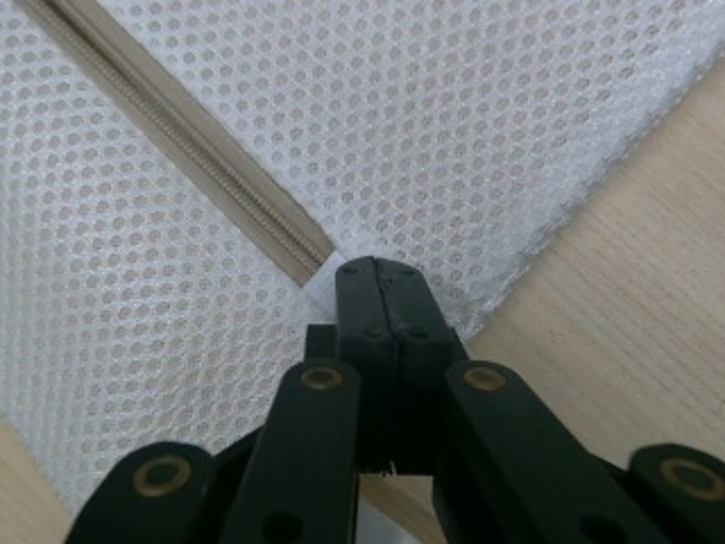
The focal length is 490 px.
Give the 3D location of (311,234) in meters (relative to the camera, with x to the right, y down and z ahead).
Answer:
(-0.012, -0.009, 0.113)

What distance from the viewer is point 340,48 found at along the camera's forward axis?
11.4 cm

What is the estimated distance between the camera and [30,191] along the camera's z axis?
0.390 ft

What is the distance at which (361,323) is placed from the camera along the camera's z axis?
76 millimetres

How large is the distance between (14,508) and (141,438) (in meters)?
0.039

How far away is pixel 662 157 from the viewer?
0.360 ft

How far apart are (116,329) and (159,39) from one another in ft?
0.236

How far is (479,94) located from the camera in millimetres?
110

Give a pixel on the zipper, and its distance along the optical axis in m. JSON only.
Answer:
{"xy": [193, 146], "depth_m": 0.116}

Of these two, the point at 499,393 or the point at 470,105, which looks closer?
the point at 499,393

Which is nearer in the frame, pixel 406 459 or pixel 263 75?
pixel 406 459

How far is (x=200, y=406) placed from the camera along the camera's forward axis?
0.369 ft

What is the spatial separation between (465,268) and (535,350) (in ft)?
0.076

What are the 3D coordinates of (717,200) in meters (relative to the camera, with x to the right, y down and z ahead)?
(0.075, -0.015, 0.109)

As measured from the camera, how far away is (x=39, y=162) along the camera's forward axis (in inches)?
4.68

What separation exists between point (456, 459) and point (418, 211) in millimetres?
58

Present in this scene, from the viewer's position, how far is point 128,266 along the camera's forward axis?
0.379 feet
